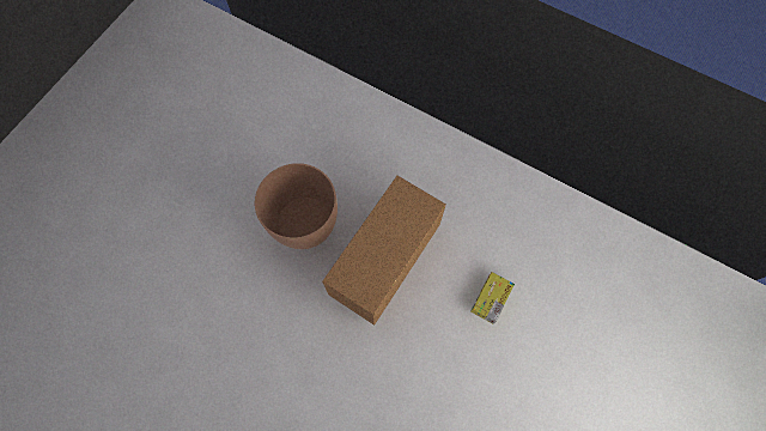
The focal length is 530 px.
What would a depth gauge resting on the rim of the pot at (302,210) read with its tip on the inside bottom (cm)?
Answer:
11.7
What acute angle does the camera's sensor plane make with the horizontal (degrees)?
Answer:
20
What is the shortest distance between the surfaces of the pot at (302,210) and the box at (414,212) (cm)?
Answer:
5.0
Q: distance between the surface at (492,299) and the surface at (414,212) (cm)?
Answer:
21.9
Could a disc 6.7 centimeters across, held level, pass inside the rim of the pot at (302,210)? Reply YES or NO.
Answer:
YES
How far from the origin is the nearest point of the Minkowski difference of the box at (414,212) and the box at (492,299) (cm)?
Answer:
13.2
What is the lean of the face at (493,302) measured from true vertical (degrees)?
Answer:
90
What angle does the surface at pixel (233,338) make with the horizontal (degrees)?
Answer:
0
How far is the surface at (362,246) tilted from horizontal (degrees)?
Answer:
0
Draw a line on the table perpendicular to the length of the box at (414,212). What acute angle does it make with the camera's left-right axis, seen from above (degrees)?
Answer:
33
